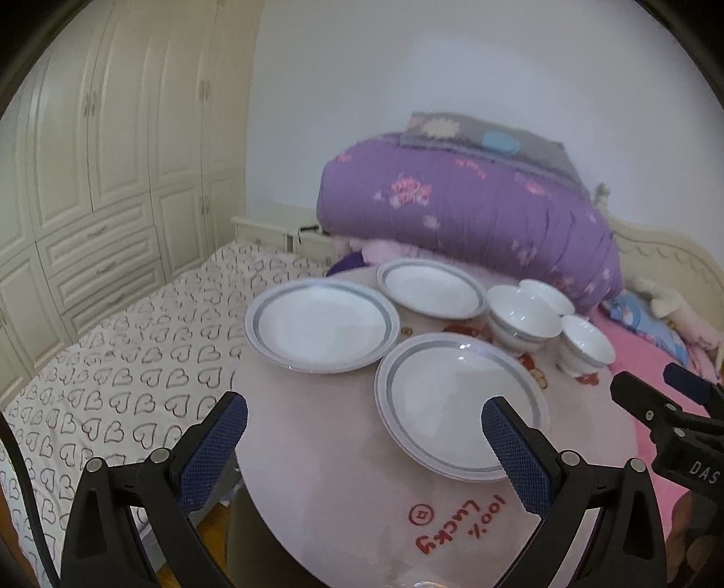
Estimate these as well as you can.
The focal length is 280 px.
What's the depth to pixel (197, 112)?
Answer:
120.4 centimetres
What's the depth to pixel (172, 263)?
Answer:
151.4 centimetres
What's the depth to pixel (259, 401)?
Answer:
23.3 centimetres
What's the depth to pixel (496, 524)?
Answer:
15.6 centimetres
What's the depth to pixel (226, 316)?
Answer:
95.8 centimetres
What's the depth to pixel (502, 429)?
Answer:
8.4 centimetres
